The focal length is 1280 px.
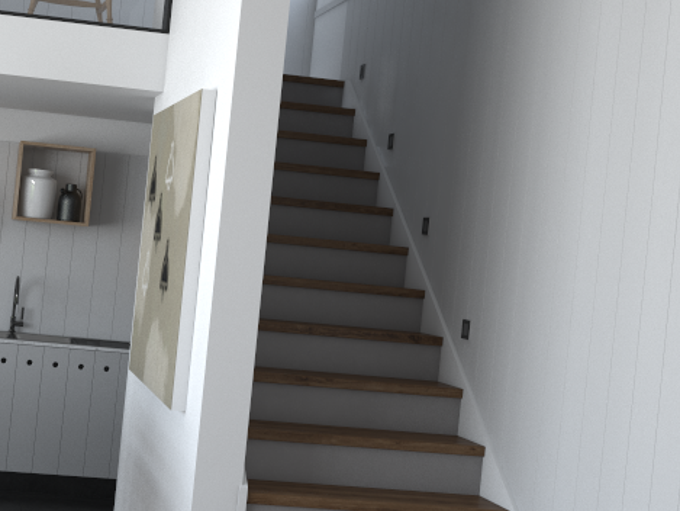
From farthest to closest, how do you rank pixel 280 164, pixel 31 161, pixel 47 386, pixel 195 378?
pixel 31 161 → pixel 47 386 → pixel 280 164 → pixel 195 378

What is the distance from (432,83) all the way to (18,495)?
338cm

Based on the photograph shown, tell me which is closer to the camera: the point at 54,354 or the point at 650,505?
the point at 650,505

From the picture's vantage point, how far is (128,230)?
8.09 metres

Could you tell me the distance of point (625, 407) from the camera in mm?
4207

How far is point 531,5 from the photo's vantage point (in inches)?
203

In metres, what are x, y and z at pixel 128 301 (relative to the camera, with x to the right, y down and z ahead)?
(-1.35, 0.29, 8.10)

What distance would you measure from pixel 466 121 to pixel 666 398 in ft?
6.66

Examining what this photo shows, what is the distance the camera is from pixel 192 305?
15.8 feet

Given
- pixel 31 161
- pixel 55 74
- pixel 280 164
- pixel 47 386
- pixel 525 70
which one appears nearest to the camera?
pixel 525 70

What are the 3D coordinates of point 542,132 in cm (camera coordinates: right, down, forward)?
(75, -46, 496)

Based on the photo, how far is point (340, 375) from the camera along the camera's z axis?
17.9 feet

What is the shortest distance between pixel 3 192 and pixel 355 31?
7.87 ft

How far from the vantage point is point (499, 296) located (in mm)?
5199

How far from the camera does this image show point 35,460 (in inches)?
292

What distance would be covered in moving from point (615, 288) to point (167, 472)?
189 cm

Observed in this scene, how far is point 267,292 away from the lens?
18.8ft

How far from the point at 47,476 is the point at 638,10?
15.1 feet

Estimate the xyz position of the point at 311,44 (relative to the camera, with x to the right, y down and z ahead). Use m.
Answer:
(-0.20, -1.38, 8.39)

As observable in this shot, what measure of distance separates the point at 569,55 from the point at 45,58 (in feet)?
8.44

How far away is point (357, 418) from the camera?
530 cm

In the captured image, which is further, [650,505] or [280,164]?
[280,164]

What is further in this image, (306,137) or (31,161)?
(31,161)
